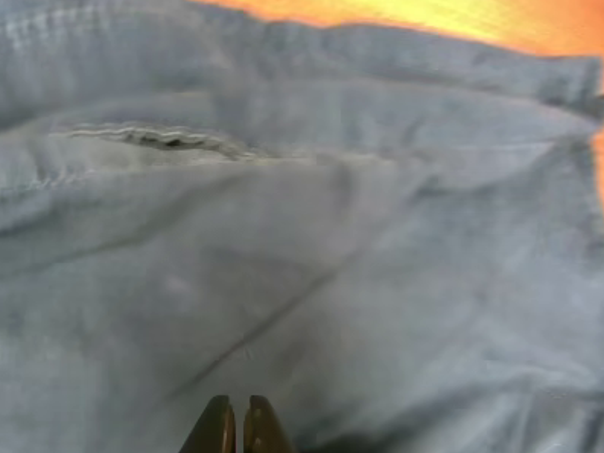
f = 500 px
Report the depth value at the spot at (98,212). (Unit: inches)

Roughly 6.8 inches from the viewpoint.

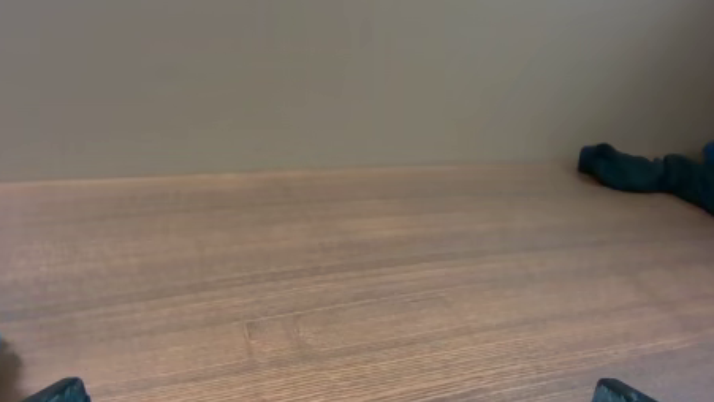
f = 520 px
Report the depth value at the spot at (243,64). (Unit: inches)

Roughly 22.3 inches from the viewpoint.

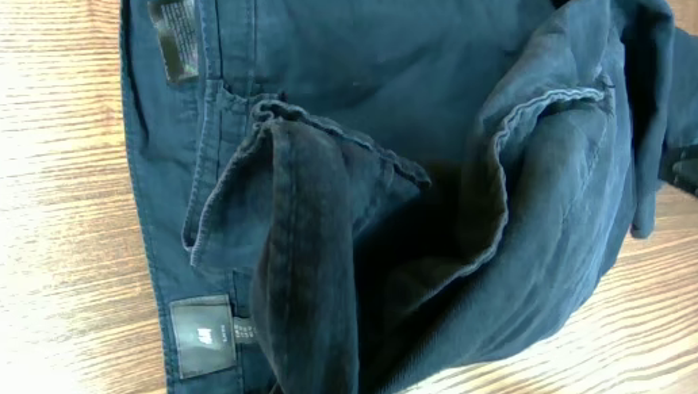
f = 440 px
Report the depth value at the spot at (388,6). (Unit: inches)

Roughly 10.4 inches from the viewpoint.

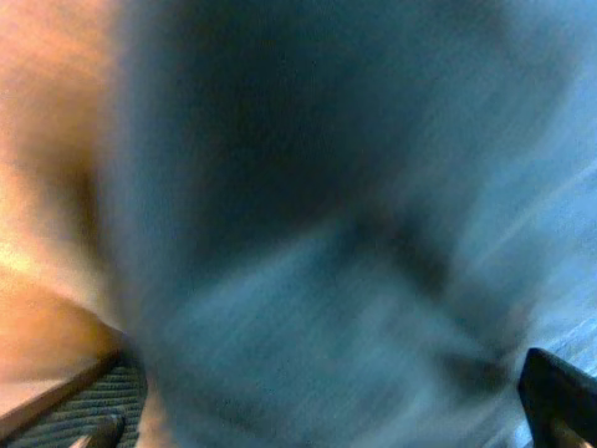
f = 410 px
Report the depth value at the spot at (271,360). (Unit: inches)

Roughly 3.8 inches from the viewpoint.

